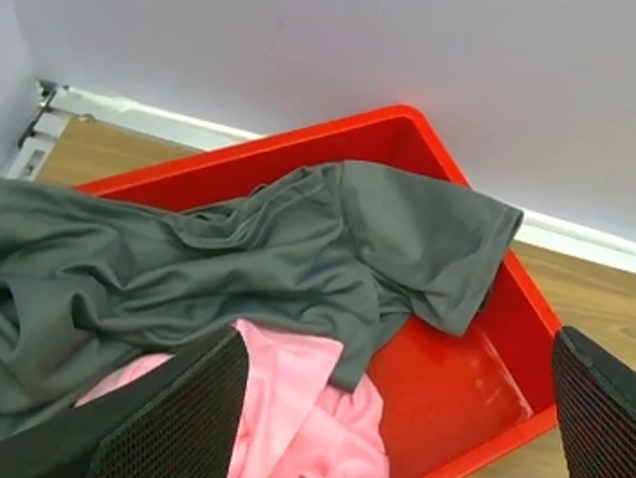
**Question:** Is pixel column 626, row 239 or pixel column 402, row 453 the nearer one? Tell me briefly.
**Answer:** Closer: pixel column 402, row 453

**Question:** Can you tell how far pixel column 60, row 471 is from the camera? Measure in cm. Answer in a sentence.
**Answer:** I'd say 8.1 centimetres.

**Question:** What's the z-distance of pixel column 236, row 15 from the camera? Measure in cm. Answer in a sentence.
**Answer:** That's 57.0 centimetres.

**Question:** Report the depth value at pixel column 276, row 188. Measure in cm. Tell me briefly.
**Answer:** 56.8 centimetres.

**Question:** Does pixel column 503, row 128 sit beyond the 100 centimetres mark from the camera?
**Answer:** no

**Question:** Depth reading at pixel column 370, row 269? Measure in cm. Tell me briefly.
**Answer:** 56.3 centimetres, roughly.

